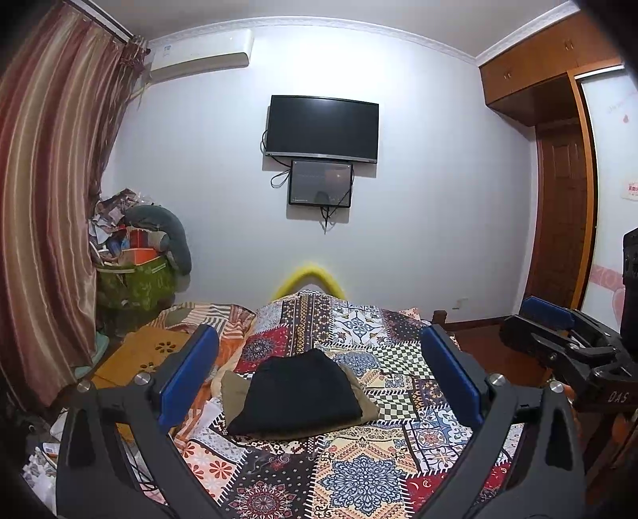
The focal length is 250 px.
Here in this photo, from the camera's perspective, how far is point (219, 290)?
1624 mm

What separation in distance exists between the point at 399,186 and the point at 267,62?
134.5 centimetres

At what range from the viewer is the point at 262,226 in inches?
61.79

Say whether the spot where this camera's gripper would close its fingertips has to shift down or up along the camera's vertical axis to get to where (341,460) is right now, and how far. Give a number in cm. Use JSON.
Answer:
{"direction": "down", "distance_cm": 31.0}

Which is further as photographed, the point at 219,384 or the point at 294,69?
the point at 294,69

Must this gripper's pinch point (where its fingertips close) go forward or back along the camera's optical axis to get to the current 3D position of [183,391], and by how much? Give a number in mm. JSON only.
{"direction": "back", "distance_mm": 51}

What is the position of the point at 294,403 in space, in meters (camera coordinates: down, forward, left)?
(0.279, 0.412, 0.049)

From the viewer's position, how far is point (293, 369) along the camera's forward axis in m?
0.519

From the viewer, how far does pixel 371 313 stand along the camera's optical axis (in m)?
0.904

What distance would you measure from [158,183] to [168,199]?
15.7 centimetres

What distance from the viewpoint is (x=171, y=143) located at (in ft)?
4.577

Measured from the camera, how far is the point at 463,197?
5.356 ft

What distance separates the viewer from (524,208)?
169.5cm

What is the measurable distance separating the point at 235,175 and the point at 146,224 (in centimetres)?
68.0

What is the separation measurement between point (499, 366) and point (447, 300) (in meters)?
0.724

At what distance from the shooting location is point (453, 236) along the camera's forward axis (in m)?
1.692

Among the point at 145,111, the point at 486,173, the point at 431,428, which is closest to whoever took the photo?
the point at 431,428

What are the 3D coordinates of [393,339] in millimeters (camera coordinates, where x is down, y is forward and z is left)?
(268, 752, -246)

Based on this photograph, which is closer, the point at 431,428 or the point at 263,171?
the point at 431,428

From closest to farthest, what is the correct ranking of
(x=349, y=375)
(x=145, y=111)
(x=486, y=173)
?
(x=349, y=375) < (x=145, y=111) < (x=486, y=173)

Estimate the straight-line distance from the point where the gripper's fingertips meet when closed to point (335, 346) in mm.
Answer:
630

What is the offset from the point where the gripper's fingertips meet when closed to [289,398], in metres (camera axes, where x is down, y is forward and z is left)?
(0.240, 0.294, 0.059)

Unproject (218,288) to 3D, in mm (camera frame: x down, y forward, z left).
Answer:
(213, 1620, 714)

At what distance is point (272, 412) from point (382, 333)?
51.0 cm

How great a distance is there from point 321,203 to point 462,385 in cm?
148.0

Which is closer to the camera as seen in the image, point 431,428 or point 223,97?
point 431,428

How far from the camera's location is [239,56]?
1207mm
